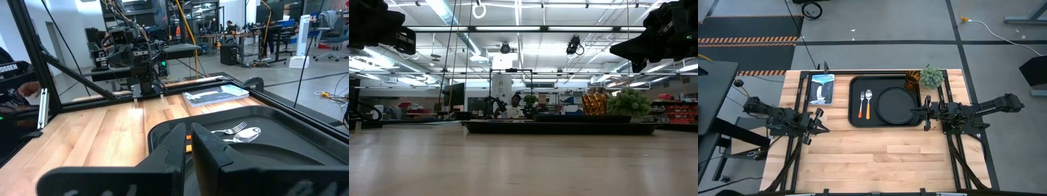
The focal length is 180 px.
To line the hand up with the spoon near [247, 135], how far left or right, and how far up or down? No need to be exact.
0.16 metres right; 0.17 metres down
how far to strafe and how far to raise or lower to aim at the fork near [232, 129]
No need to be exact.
0.13 metres right; 0.17 metres down
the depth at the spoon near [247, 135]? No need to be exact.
roughly 0.41 metres
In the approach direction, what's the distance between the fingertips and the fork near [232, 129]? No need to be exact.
roughly 0.29 metres
